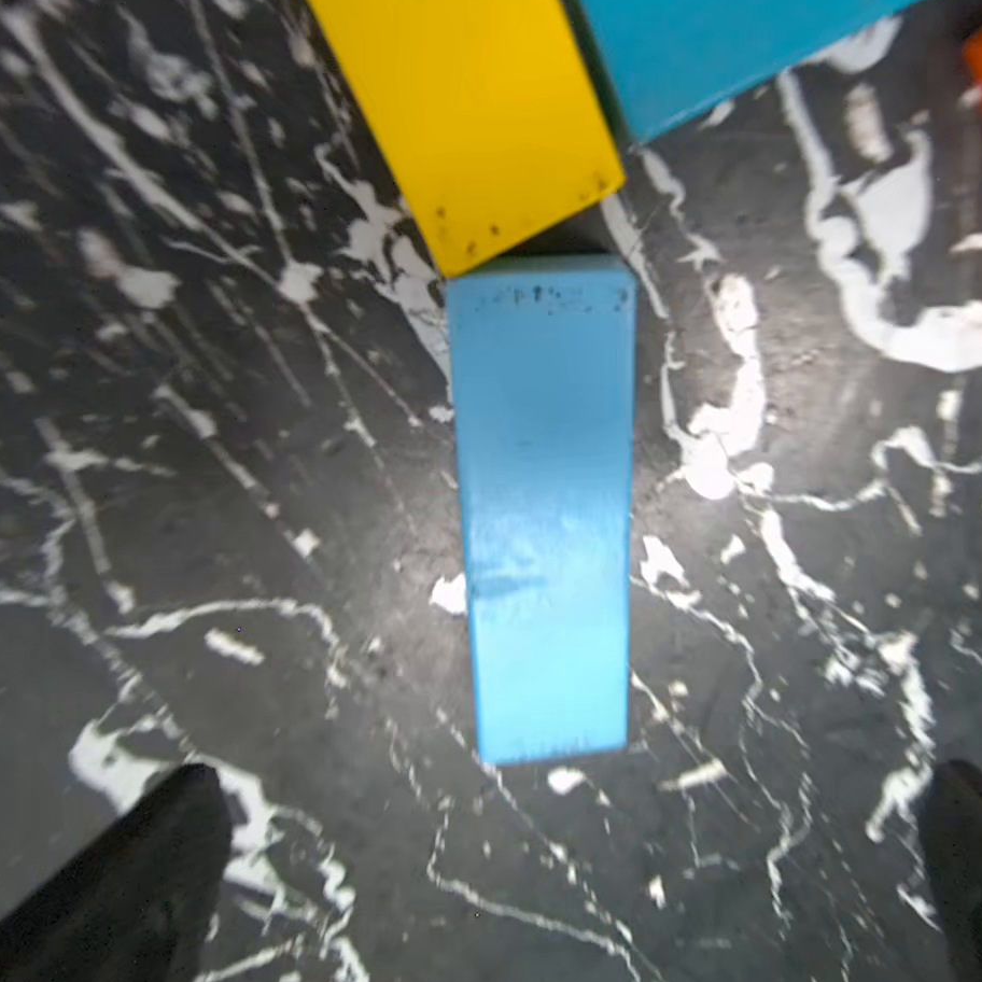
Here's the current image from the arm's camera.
- Longest visible extent of the light-blue leg near (546, 513)?
- I'd say 88 millimeters.
- I need the width of the light-blue leg near (546, 513).
- Something like 28 millimeters.
